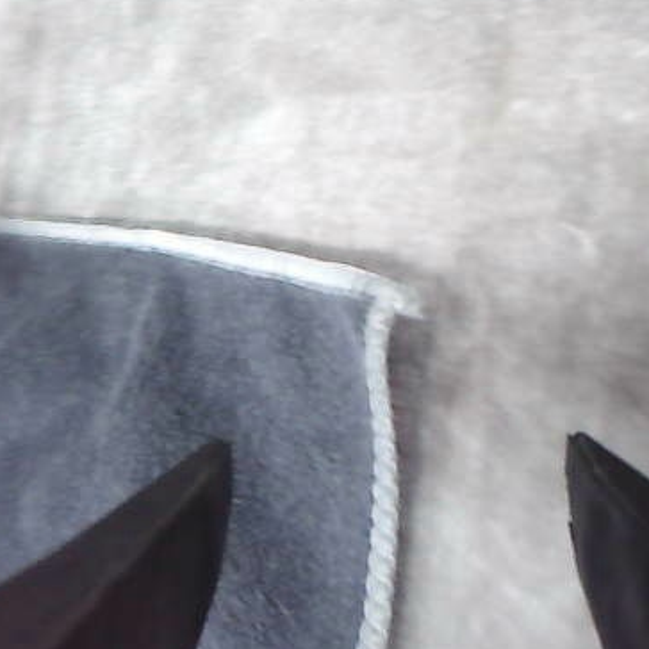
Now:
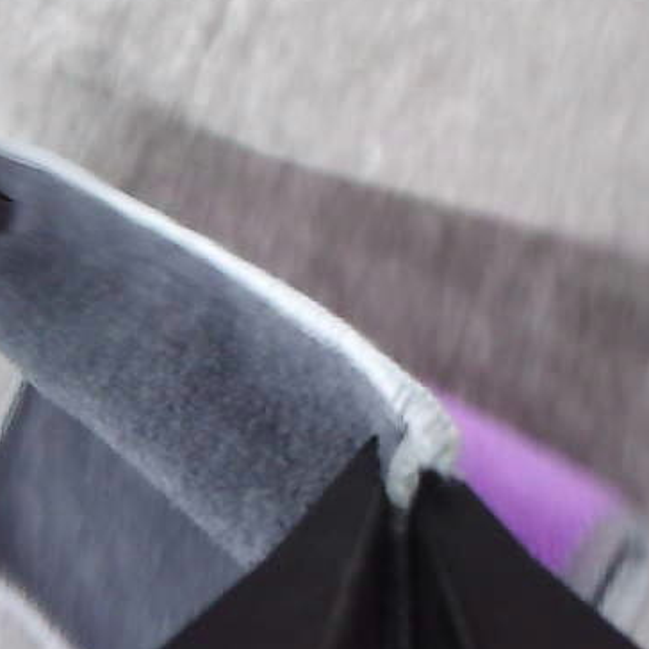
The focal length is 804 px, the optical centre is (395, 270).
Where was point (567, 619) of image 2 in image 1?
on the gripper
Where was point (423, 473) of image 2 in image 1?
on the gripper
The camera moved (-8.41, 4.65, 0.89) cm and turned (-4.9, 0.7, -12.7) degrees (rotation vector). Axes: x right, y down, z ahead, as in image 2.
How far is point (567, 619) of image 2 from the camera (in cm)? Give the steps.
Same point in image 1: it moves with the camera, so can't triangulate
Estimated depth ≈ 7.5 cm
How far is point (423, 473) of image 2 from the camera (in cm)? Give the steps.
Same point in image 1: it moves with the camera, so can't triangulate
Estimated depth ≈ 10.8 cm
